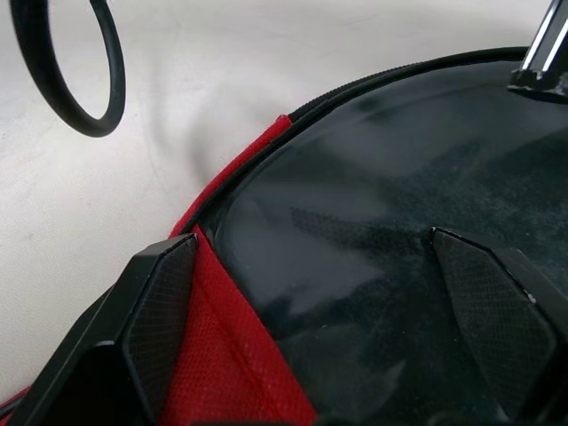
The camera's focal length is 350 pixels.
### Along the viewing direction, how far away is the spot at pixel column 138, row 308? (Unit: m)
About 0.064 m from the camera.

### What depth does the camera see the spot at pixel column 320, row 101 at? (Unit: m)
Close to 0.123 m.

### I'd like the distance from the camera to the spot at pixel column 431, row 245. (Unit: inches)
About 4.0 in.

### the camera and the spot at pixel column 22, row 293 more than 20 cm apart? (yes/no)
no

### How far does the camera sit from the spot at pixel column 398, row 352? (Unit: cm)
Approximately 8.8 cm.

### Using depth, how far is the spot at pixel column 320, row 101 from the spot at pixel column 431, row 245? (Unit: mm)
Just about 61 mm.

